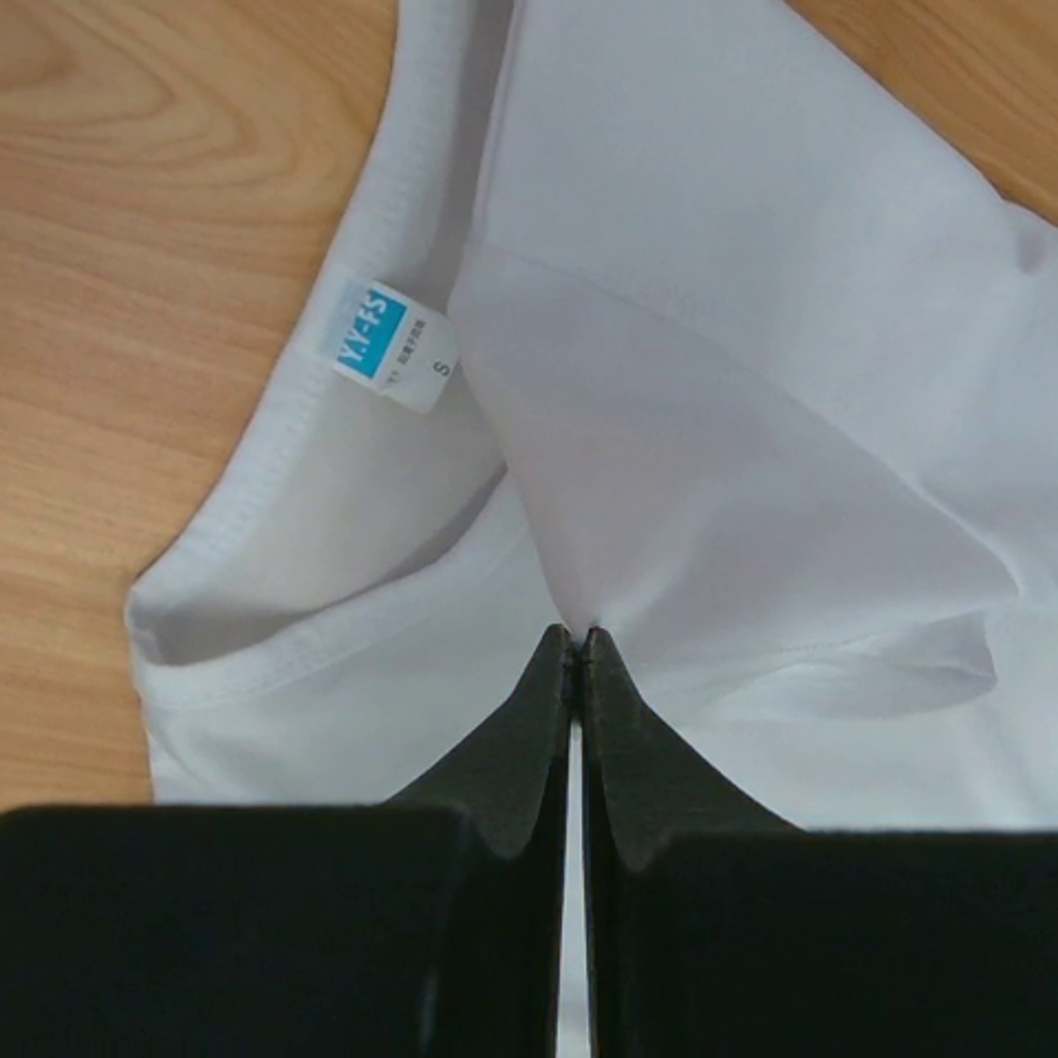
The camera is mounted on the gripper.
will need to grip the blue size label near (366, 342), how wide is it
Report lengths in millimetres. 32 millimetres
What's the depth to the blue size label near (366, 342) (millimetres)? 212 millimetres
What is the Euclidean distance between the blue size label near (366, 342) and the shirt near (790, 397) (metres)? 0.119 metres
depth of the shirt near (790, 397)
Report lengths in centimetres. 24.8 centimetres
